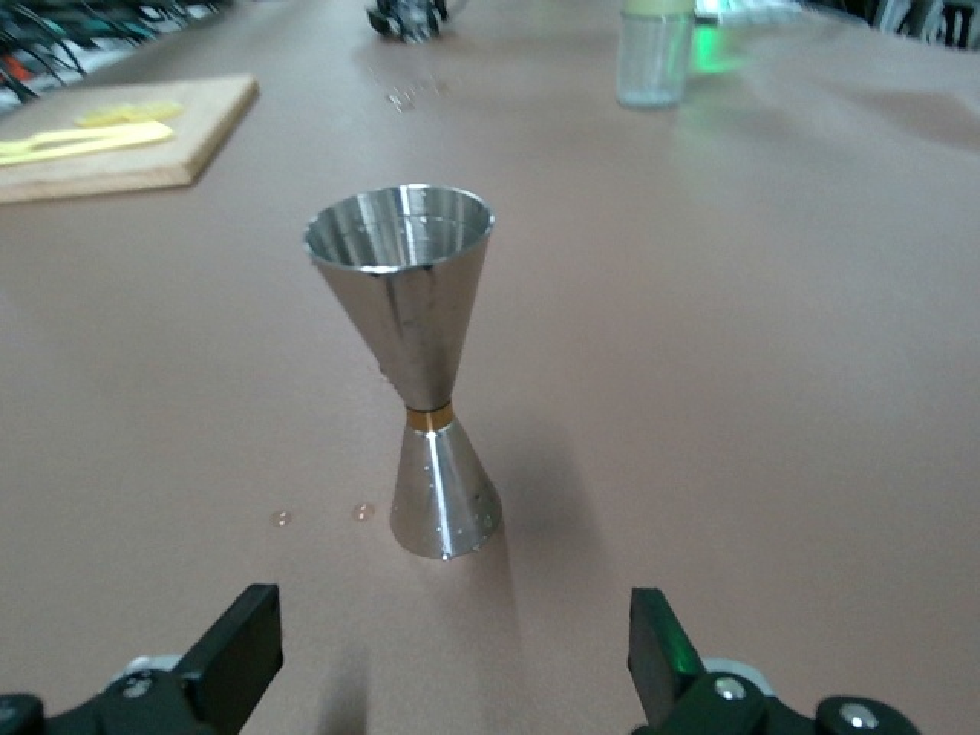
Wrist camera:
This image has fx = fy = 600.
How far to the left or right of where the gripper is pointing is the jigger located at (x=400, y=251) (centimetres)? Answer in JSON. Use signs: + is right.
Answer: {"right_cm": -1.6}
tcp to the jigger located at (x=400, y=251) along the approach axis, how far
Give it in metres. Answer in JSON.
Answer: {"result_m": 0.012}
